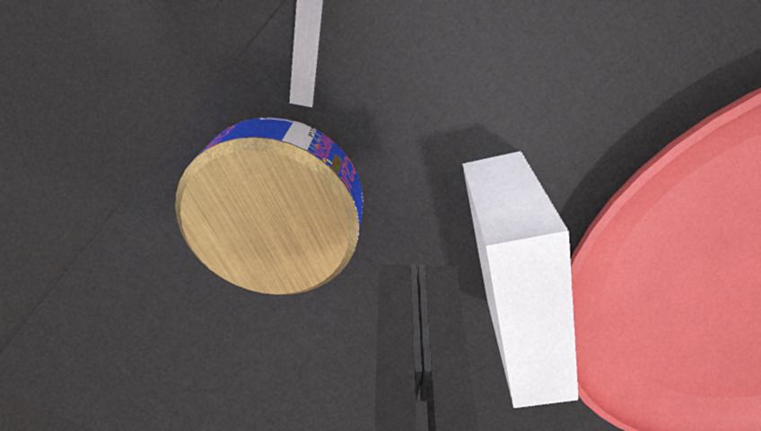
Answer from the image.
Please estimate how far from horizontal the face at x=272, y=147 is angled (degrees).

44 degrees

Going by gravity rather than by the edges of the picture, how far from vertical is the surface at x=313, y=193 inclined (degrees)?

90 degrees

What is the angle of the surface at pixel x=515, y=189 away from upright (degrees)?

0 degrees

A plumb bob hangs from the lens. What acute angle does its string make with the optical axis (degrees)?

31 degrees

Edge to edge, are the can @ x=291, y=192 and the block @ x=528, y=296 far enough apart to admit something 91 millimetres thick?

no

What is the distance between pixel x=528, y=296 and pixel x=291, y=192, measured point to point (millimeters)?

106 millimetres

